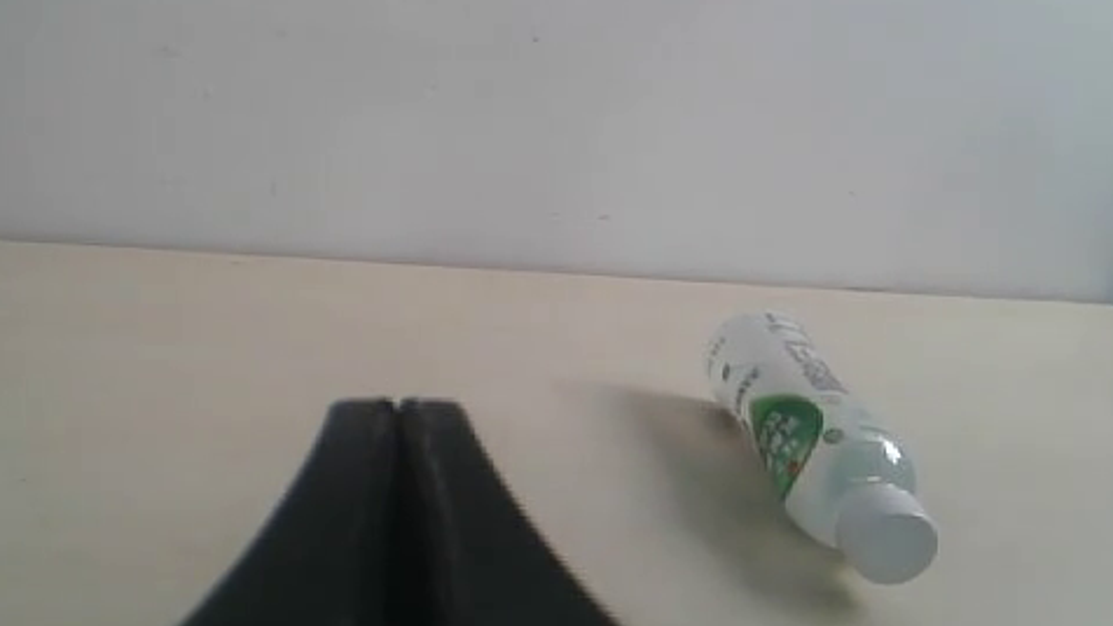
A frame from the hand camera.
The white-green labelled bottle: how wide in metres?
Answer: 0.057 m
